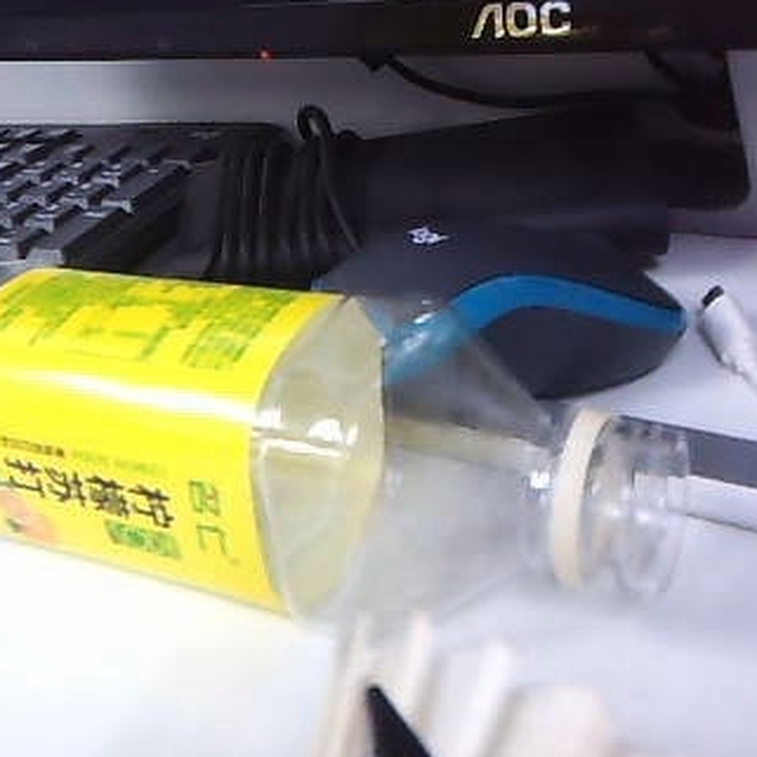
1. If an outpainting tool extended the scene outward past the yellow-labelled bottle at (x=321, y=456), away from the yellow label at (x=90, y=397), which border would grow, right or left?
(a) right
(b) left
(a) right
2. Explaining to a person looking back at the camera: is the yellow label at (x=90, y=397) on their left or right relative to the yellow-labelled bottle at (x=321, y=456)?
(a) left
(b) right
(b) right
